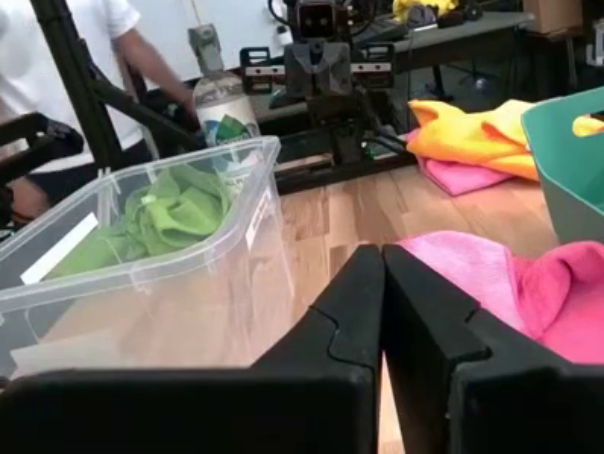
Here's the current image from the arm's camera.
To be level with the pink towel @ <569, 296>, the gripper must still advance 0.208 metres.
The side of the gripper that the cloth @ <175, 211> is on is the left.
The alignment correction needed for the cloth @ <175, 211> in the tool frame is 0.168 metres to the left and 0.136 metres down.
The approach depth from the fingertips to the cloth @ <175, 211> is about 0.335 metres.
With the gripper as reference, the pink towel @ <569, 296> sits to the right.
